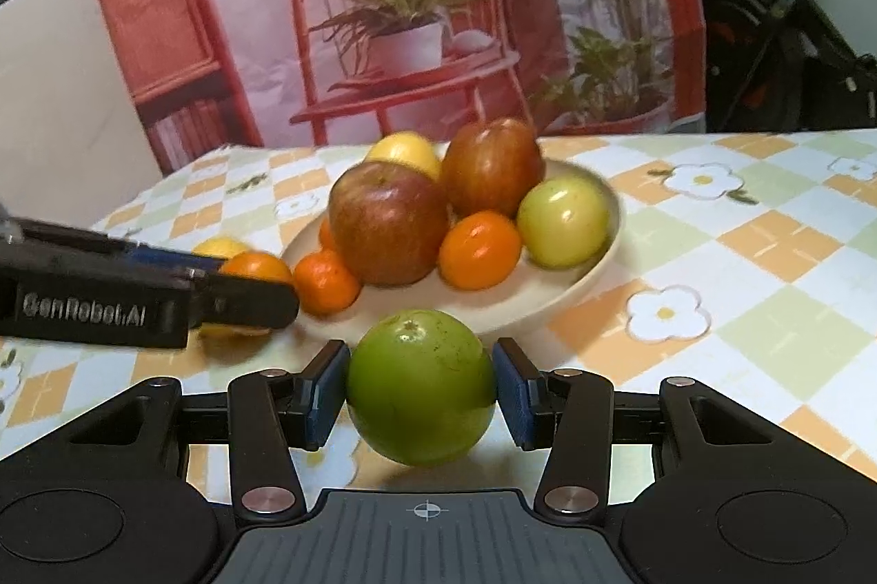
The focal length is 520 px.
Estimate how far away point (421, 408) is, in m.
0.121
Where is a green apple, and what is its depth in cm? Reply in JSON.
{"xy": [419, 389], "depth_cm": 12.1}
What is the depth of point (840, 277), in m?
0.192
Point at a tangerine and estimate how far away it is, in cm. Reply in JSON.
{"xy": [480, 248], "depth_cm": 24.9}
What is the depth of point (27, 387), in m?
0.274
